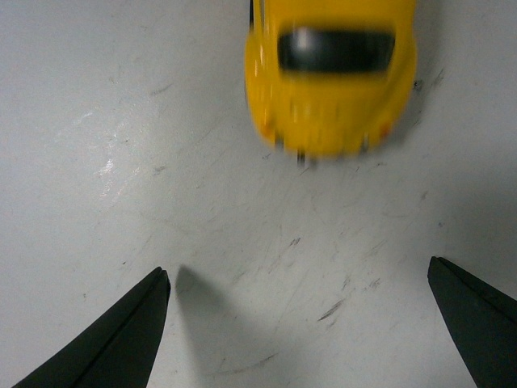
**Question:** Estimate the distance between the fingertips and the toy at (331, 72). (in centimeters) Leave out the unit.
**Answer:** 5.9

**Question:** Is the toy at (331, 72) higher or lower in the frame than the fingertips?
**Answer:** higher

